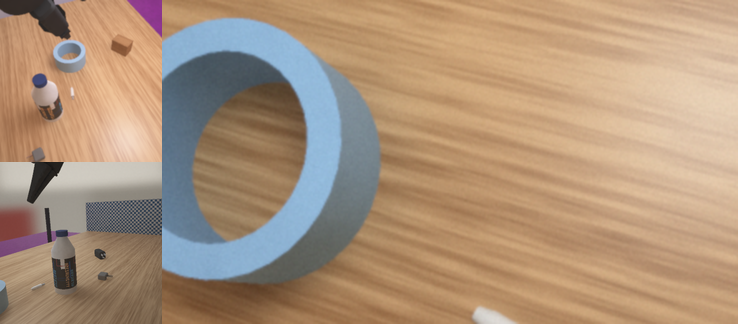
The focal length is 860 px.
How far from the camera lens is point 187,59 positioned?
0.336 metres

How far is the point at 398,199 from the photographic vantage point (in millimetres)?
356

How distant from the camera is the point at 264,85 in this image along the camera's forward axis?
1.247 feet

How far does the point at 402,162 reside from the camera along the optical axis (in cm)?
35.9

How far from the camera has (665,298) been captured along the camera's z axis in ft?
1.069

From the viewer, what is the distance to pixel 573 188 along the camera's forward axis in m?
0.341

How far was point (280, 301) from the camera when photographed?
14.21 inches
